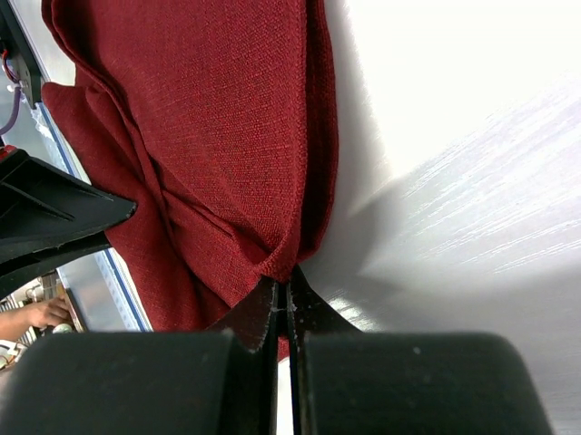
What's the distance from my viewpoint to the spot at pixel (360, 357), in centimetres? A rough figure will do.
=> 3
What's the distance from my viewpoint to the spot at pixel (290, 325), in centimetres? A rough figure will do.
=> 8
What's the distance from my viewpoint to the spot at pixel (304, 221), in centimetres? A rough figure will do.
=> 13
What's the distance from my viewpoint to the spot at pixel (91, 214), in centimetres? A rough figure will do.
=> 21
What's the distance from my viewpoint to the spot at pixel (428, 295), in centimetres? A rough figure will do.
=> 11
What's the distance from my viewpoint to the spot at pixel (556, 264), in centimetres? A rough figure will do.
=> 8
